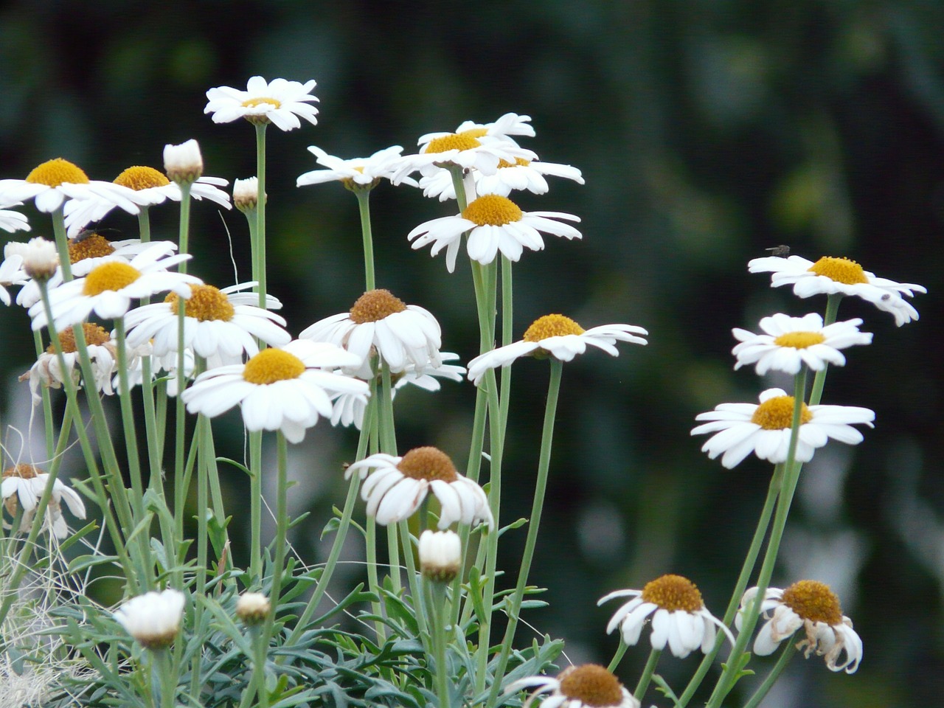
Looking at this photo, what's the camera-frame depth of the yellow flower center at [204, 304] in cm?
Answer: 47.6cm.
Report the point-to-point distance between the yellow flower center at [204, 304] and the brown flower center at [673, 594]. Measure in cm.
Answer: 17.4cm.
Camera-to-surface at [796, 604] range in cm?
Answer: 48.8cm.
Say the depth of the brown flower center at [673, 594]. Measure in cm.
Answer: 46.6cm.
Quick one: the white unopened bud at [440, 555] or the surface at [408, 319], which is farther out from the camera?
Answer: The surface at [408, 319].
